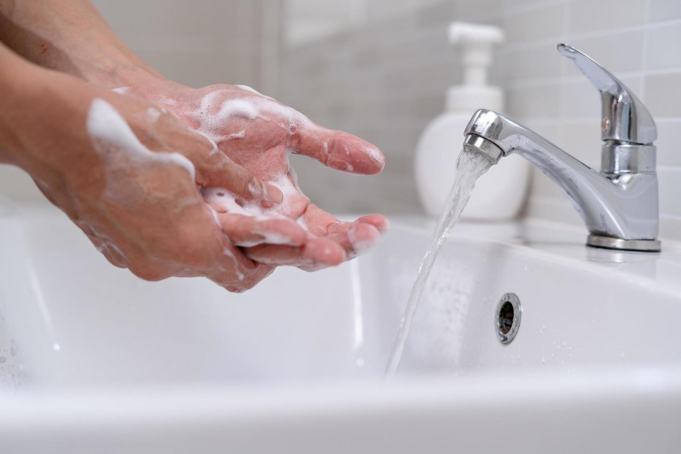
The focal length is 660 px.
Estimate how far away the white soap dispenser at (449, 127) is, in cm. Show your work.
Opposite edges: (472, 23), (471, 219)
Real size ≈ 25.3 cm
Apparent size = √((472 - 471)² + (219 - 23)²) = 196 px
Depth = focal length × real size / apparent size = 660 × 25.3 / 196 = 85.2 cm
